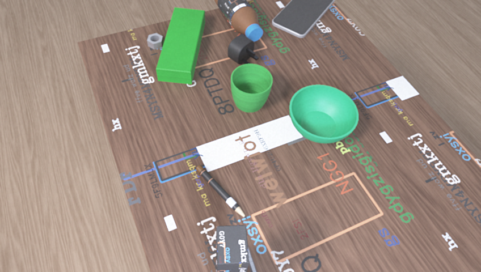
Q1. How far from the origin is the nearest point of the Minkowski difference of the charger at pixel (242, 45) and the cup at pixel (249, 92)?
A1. approx. 4 centimeters

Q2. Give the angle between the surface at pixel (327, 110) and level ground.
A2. approx. 39°

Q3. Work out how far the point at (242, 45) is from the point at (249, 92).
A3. approx. 8 centimeters

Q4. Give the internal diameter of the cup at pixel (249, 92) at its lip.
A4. approx. 6 centimeters

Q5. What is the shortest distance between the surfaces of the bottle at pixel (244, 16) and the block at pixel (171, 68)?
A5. approx. 3 centimeters

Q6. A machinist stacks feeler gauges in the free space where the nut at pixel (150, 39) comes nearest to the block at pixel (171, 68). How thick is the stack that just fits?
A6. approx. 1 centimeter

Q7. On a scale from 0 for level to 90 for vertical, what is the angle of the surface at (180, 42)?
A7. approx. 0°

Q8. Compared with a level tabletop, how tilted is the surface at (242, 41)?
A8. approx. 0°

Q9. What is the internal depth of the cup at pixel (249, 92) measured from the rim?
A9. approx. 5 centimeters

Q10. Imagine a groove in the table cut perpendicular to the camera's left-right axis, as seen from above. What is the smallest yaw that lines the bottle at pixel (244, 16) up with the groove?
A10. approx. 32°

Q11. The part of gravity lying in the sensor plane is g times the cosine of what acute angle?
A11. approx. 55°

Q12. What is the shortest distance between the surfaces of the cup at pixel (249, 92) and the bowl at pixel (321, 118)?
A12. approx. 4 centimeters

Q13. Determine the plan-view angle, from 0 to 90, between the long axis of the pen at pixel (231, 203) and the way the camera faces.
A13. approx. 47°

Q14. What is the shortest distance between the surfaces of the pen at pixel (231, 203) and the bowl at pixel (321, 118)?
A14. approx. 14 centimeters

